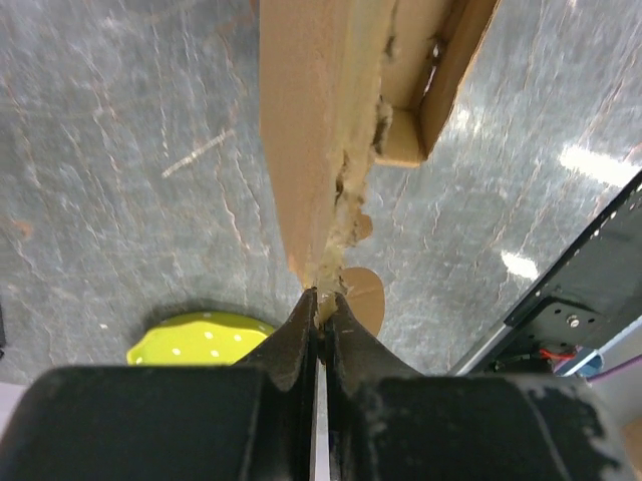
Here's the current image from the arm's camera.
The spot at (196, 352) is at a depth of 16.1 inches.
The distance separating the spot at (112, 204) and the spot at (470, 140) is roughly 10.7 inches.
Comparing the spot at (186, 85) and the spot at (112, 204), the more distant object is the spot at (112, 204).
The estimated distance from the spot at (153, 84) to the spot at (196, 352) is 10.6 inches.
